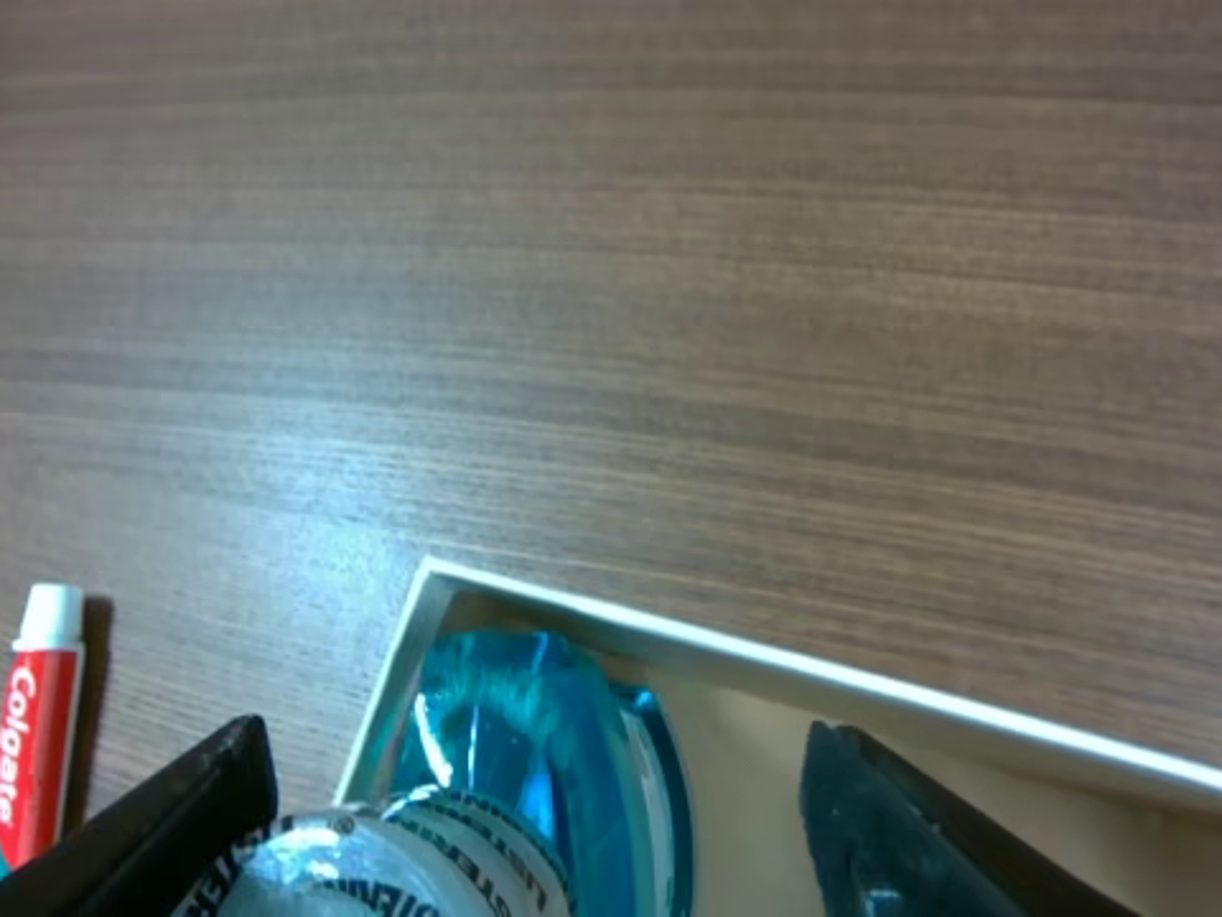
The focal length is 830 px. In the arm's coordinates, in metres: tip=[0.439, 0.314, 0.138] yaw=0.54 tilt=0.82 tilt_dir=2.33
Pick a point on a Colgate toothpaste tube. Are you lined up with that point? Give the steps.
Colgate toothpaste tube: at (21, 824)
Spot straight below the gripper: (678, 768)
Offset right in the image ≈ -0.202 m
Offset up in the image ≈ -0.019 m
Image right, in the arm's axes = (cos(yaw), sin(yaw)) = (cos(0.54), sin(0.54)) = (0.858, 0.514)
Image up, in the arm's axes = (-sin(yaw), cos(yaw)) = (-0.514, 0.858)
Move = offset right · image right + offset up · image up = -0.202 · (0.858, 0.514) + (-0.019) · (-0.514, 0.858) = (-0.164, -0.120) m
Target = tip + move = (0.439, 0.314) + (-0.164, -0.120) = (0.275, 0.194) m
Distance to move = √((-0.164)² + (-0.120)²) = 0.203 m
Lined up (within 0.02 m)? 0.203 ≥ 0.02, so no
